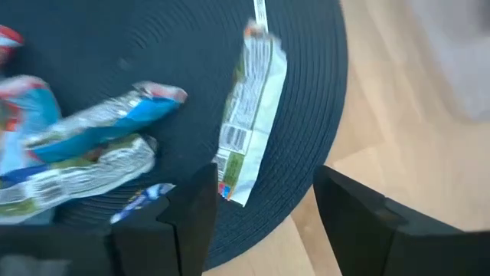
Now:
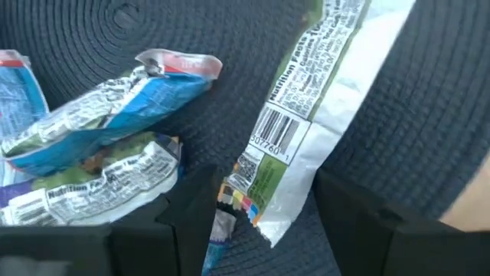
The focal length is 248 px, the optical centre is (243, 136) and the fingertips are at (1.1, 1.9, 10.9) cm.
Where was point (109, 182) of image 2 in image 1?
[105, 165]
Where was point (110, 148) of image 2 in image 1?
[106, 144]
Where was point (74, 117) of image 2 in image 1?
[89, 120]
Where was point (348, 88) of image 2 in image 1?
[267, 109]
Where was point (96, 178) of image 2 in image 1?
[95, 163]
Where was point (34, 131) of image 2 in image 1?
[56, 129]
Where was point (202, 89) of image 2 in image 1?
[174, 107]
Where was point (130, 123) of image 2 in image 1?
[128, 125]
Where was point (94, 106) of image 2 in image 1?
[103, 113]
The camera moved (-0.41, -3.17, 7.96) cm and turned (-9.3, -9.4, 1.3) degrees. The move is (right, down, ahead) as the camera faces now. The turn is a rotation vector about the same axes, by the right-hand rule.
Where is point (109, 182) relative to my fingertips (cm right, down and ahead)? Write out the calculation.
In image 1: (105, 165)
Lens distortion: small
Corrected for the turn = (105, 165) rotated by (9.3, 9.4, -1.3) degrees = (155, 126)
Parallax in y = 126 - 182 = -56 px
Pixels from centre = 126 - 136 = -10 px
Depth = (focal length * move down - pixels from centre * move ahead) / parallax = (248 * (-3.17) - (-10) * 7.96) / (-56) = (-786.16 - (-79.6)) / (-56) = -706.56 / (-56) = 12.6 cm
Right of the camera = (x - centre x) * depth / focal length = (109 - 243) * 12.6 / 248 = -6.8 cm
Down from the camera = (y - centre y) * depth / focal length = (182 - 136) * 12.6 / 248 = 2.3 cm
Offset = (right, down, depth) - fingertips = (-6.8, 2.3, 12.6) - (1.1, 1.9, 10.9) = (-7.9, 0.4, 1.7) cm
Would closing now pinch that exact spot? no
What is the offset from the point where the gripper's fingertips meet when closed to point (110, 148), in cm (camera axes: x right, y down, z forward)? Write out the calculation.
In image 1: (106, 144)
Lens distortion: small
Corrected for the turn = (106, 144) rotated by (9.3, 9.4, -1.3) degrees = (154, 107)
Parallax in x = 154 - 110 = 44 px
Pixels from centre = 154 - 243 = -89 px
Depth = (focal length * move right - pixels from centre * move ahead) / parallax = (248 * (-0.41) - (-89) * 7.96) / 44 = (-101.68 - (-708.44)) / 44 = 606.76 / 44 = 13.8 cm
Right of the camera = (x - centre x) * depth / focal length = (110 - 243) * 13.8 / 248 = -7.4 cm
Down from the camera = (y - centre y) * depth / focal length = (148 - 136) * 13.8 / 248 = 0.7 cm
Offset = (right, down, depth) - fingertips = (-7.4, 0.7, 13.8) - (1.1, 1.9, 10.9) = (-8.5, -1.2, 2.9) cm
Would closing now pinch that exact spot? no
